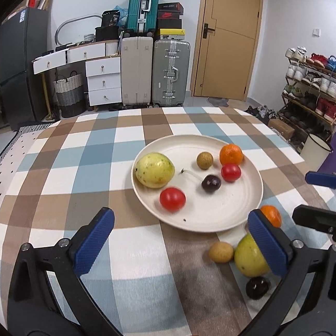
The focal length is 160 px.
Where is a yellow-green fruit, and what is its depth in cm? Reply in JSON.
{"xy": [154, 170], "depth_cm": 20.1}
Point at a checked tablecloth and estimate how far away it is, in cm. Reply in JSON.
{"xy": [86, 161], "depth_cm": 26.2}
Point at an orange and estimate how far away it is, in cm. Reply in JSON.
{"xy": [230, 155], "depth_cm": 25.9}
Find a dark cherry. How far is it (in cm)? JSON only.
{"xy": [210, 183], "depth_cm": 22.2}
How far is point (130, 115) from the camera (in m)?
0.419
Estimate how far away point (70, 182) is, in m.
0.219
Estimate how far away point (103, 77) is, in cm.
122.7
